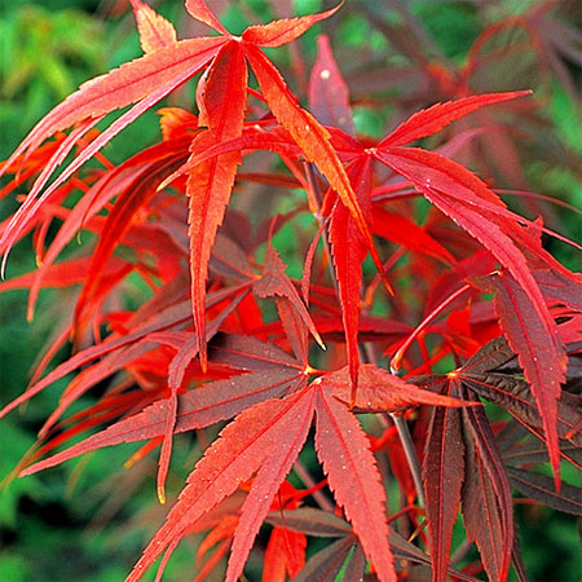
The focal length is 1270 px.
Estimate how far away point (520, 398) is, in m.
0.282
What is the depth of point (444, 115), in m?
0.298
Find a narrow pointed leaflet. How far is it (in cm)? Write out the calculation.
Position in the image: (215, 171)
Edges: (202, 365), (230, 42)
Size in the image = sqrt((230 - 202)^2 + (365 - 42)^2) = 324 px
Physical size: about 7.0 cm
Depth = focal length * physical size / size in the image = 1270 * 7.0 / 324 = 27.4 cm
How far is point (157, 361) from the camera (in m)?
0.373
